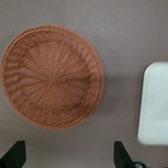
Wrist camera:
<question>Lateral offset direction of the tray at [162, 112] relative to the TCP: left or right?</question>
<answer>Right</answer>
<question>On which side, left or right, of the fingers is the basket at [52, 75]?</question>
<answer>Left</answer>
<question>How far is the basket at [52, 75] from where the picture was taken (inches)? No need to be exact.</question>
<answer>18 in</answer>
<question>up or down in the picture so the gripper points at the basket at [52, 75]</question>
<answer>Up</answer>
